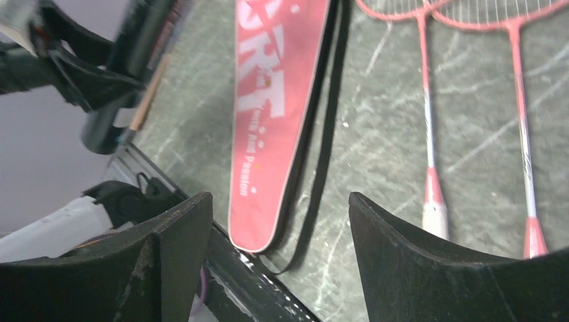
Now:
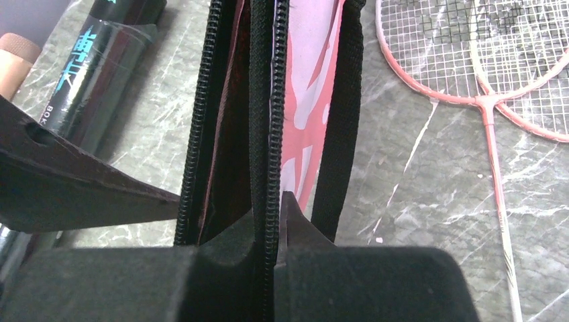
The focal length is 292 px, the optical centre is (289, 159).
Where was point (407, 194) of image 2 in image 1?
[366, 91]
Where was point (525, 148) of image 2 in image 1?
[457, 42]
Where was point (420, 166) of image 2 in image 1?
[376, 70]
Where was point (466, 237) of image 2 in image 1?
[405, 115]
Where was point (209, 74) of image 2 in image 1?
moved
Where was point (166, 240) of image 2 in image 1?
hidden
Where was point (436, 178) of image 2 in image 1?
[387, 77]
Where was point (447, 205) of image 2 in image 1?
[393, 94]
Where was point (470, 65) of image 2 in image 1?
out of view
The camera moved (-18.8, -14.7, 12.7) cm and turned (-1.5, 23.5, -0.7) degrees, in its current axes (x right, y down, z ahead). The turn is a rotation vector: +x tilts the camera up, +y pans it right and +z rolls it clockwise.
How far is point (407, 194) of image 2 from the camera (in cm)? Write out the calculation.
Same point in image 1: (366, 91)
Lens distortion: small
Corrected for the turn = (366, 91) rotated by (1.5, -23.5, 0.7) degrees = (245, 85)
Parallax in x = 245 - 407 = -162 px
Pixels from centre = 245 - 289 = -44 px
Depth = (focal length × move right - pixels from centre × move ahead) / parallax = (292 × (-18.8) - (-44) × 12.7) / (-162) = (-5489.6 - (-558.8)) / (-162) = -4930.8 / (-162) = 30.4 cm
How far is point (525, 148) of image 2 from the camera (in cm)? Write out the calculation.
Same point in image 1: (457, 42)
Lens distortion: small
Corrected for the turn = (457, 42) rotated by (1.5, -23.5, 0.7) degrees = (324, 50)
Parallax in x = 324 - 525 = -201 px
Pixels from centre = 324 - 289 = 35 px
Depth = (focal length × move right - pixels from centre × move ahead) / parallax = (292 × (-18.8) - 35 × 12.7) / (-201) = (-5489.6 - 444.5) / (-201) = -5934.1 / (-201) = 29.5 cm
